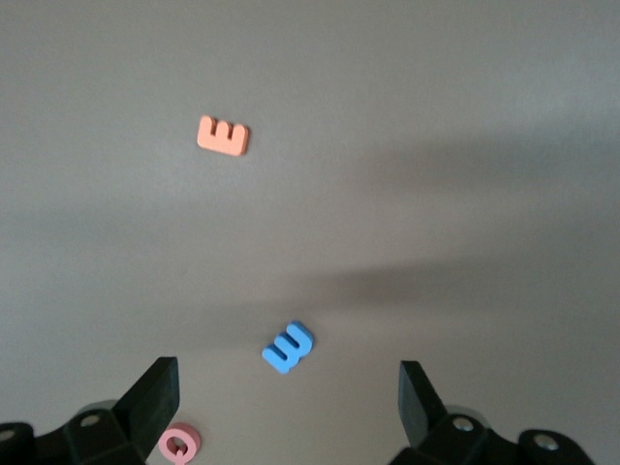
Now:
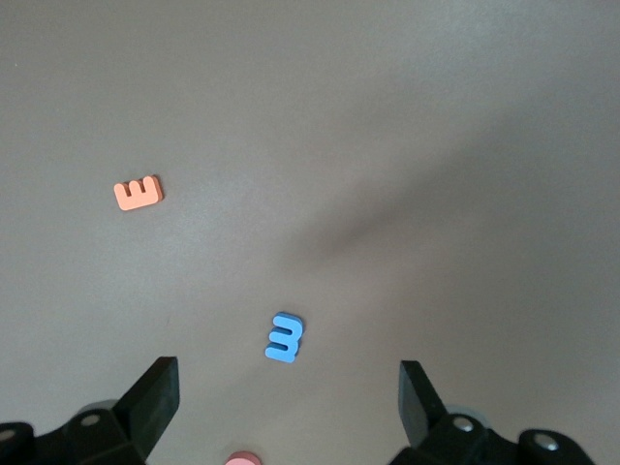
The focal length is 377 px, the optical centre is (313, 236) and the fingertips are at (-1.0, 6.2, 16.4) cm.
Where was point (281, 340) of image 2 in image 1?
[284, 348]
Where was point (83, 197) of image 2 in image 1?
[166, 110]
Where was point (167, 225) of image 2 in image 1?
[233, 181]
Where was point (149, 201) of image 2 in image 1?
[230, 150]
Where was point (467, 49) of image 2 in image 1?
out of view
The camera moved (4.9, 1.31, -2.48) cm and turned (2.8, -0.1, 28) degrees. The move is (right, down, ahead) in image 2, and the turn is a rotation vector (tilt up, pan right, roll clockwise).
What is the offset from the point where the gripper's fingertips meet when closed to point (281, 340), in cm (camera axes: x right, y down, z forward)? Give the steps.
Match in image 1: (284, 348)
Lens distortion: small
Without the rotation = (284, 348) rotated by (-2.8, 0.1, -28) degrees = (346, 368)
Shift in x = 346 - 281 = 65 px
Pixels from centre = 346 - 313 = 33 px
Depth = (focal length * move right - pixels from centre * move ahead) / shift = (377 * 4.9 - 33 * (-2.48)) / 65 = (1847.3 - (-81.84)) / 65 = 1929.14 / 65 = 29.7 cm
Right of the camera = (x - centre x) * depth / focal length = (281 - 313) * 29.7 / 377 = -2.5 cm
Down from the camera = (y - centre y) * depth / focal length = (340 - 236) * 29.7 / 377 = 8.2 cm
Offset = (right, down, depth) - fingertips = (-2.5, 8.2, 29.7) - (-1.0, 6.2, 16.4) = (-1.5, 2.0, 13.3) cm
Between the fingers? no
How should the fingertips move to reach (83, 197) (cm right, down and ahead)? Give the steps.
Match in image 1: (166, 110)
Lens distortion: small
Without the rotation = (166, 110) rotated by (-2.8, 0.1, -28) degrees = (131, 212)
Shift in x = 131 - 83 = 48 px
Pixels from centre = 131 - 313 = -182 px
Depth = (focal length * move right - pixels from centre * move ahead) / shift = (377 * 4.9 - (-182) * (-2.48)) / 48 = (1847.3 - 451.36) / 48 = 1395.94 / 48 = 29.1 cm
Right of the camera ~ -17.9 cm
Down from the camera ~ -3.1 cm
Offset = (right, down, depth) - fingertips = (-17.9, -3.1, 29.1) - (-1.0, 6.2, 16.4) = (-16.9, -9.3, 12.7) cm
Between the fingers? no
